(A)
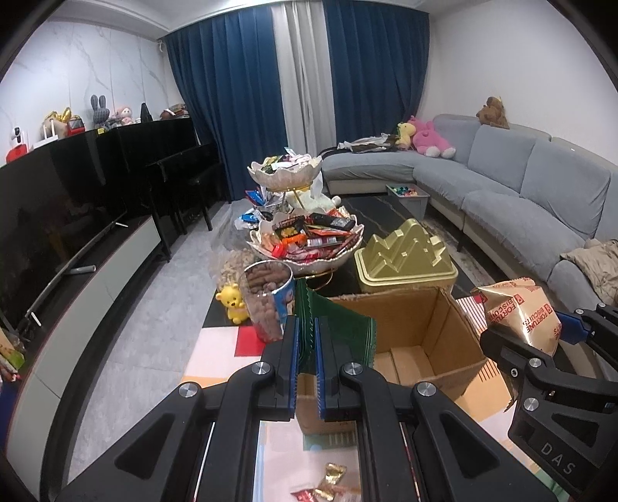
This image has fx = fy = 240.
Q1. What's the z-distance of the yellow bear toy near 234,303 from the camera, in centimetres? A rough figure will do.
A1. 48 centimeters

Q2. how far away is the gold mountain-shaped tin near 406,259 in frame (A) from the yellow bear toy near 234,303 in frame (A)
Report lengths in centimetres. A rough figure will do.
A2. 35 centimeters

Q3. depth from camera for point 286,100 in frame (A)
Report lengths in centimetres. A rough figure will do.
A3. 208 centimeters

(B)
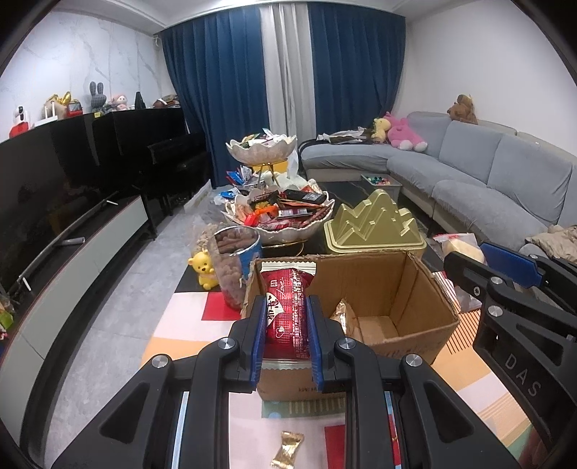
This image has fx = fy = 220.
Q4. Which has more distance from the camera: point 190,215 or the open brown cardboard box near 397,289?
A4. point 190,215

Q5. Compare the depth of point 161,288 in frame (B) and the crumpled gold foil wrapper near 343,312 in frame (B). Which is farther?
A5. point 161,288 in frame (B)

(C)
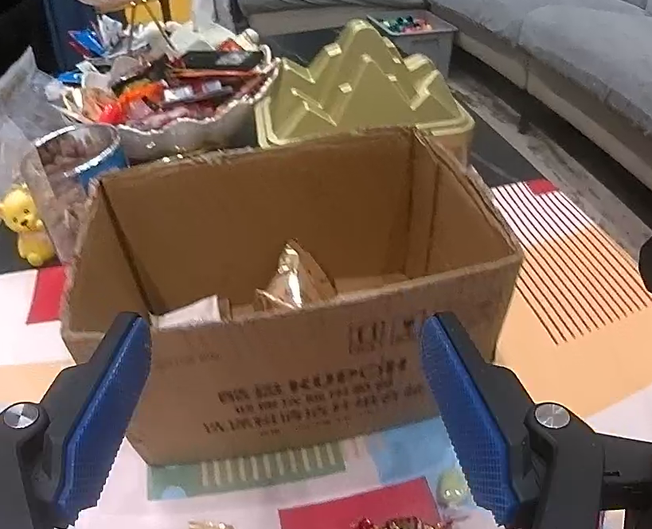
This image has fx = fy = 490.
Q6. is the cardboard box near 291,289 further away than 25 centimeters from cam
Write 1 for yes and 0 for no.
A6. 1

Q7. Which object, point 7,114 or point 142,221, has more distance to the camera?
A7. point 7,114

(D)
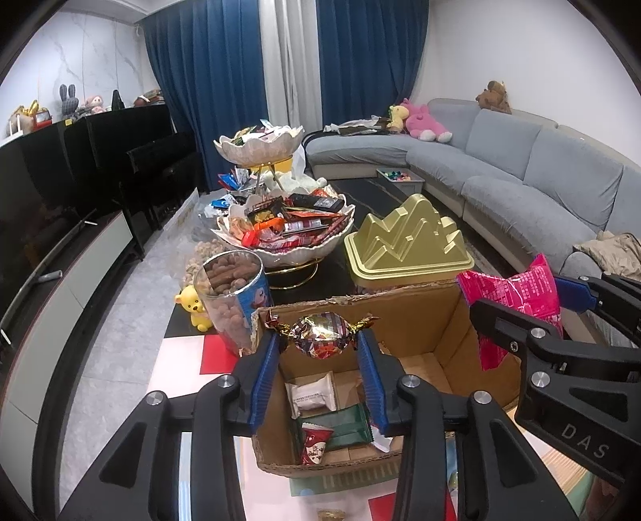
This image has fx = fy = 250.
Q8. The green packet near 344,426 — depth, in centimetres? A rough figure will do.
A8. 24 centimeters

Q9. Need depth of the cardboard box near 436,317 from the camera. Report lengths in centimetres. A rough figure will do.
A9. 27 centimeters

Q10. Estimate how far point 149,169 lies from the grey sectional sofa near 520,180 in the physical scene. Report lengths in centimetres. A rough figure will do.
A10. 248 centimeters

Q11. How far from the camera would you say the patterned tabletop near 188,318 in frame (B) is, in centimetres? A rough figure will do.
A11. 41 centimeters

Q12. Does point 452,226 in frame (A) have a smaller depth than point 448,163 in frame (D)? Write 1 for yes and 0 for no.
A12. 0

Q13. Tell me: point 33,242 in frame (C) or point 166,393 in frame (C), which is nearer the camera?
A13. point 166,393 in frame (C)

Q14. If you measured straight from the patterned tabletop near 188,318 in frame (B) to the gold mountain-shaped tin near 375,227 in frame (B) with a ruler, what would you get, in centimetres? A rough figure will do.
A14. 41 centimeters

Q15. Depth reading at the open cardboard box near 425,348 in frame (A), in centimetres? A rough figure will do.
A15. 37 centimeters

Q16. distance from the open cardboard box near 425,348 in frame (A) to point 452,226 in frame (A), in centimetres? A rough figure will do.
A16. 155 centimeters

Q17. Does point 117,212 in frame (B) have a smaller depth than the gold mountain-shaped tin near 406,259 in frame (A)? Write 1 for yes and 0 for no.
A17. 0

